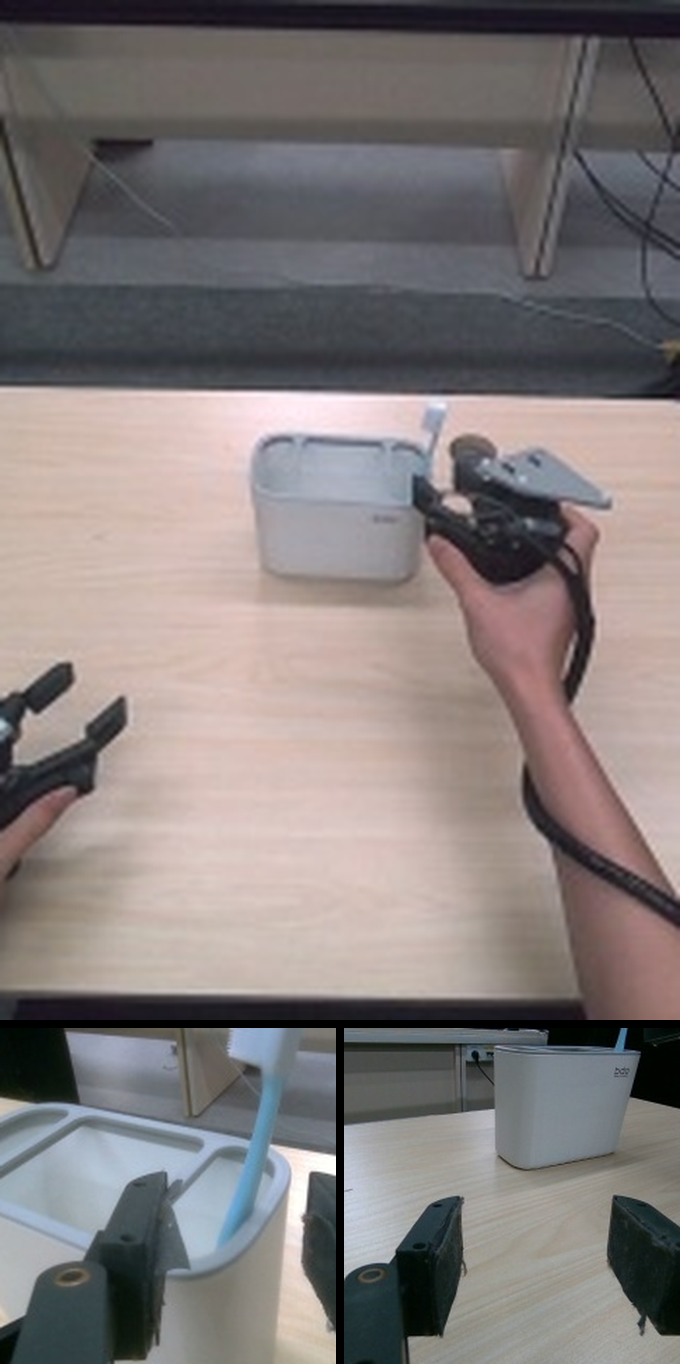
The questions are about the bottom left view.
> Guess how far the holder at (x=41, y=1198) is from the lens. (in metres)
About 0.211 m from the camera.
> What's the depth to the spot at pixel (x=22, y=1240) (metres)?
The spot at pixel (x=22, y=1240) sits about 0.157 m away.
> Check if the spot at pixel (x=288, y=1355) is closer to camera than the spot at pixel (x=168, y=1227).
No
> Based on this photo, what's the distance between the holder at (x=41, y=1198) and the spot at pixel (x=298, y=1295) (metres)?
Close to 0.153 m.
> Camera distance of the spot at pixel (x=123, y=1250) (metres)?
Depth: 0.073 m.
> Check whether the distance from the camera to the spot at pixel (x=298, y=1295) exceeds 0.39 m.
No
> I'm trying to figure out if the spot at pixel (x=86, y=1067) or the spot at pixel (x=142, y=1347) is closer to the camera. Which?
Going with the spot at pixel (x=142, y=1347).
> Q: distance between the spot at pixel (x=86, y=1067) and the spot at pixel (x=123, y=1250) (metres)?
I get 2.573 m.
